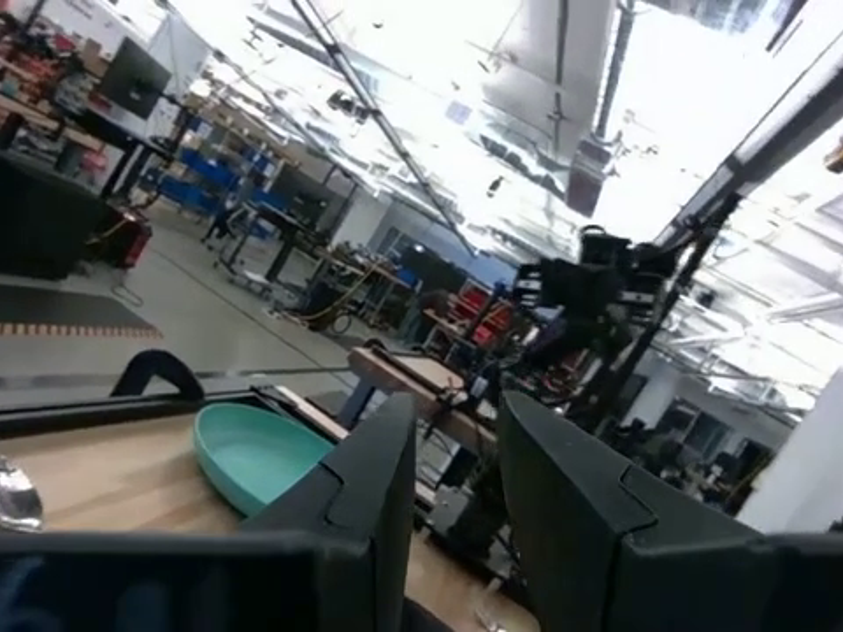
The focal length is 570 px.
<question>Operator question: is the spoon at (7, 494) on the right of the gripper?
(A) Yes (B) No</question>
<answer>(B)</answer>
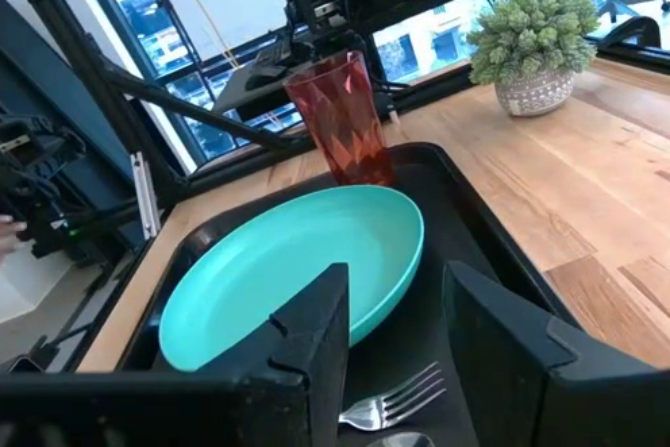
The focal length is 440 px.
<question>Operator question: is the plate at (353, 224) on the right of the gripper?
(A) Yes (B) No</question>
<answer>(B)</answer>
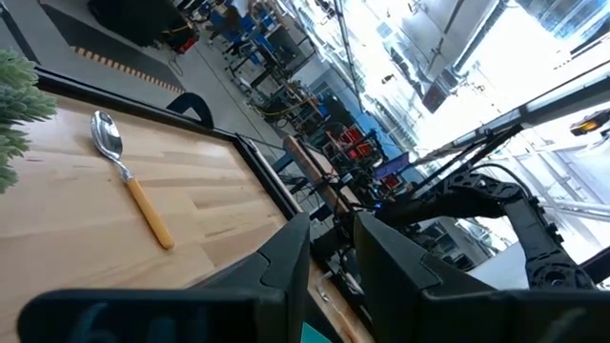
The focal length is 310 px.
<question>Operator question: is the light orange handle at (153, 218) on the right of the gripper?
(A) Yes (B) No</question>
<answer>(B)</answer>
